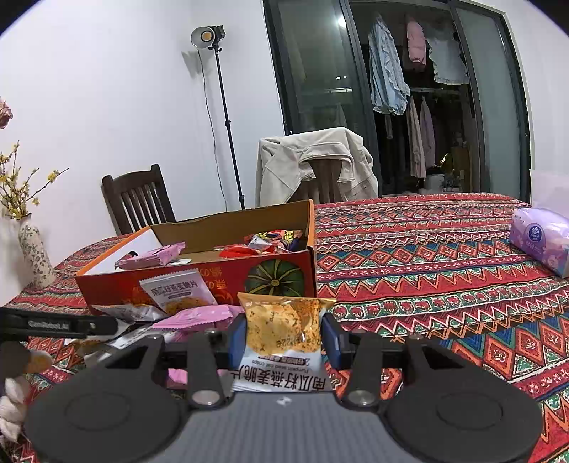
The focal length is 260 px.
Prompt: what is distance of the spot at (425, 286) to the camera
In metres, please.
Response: Somewhere near 0.264 m.

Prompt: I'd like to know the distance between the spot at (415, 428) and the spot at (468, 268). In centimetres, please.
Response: Just about 31.4 cm.

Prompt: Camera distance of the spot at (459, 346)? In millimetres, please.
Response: I'd say 173 mm.

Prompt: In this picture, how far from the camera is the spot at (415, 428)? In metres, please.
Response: I'd estimate 0.041 m.

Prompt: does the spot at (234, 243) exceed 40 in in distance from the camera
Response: no

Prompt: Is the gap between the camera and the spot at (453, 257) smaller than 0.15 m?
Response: no

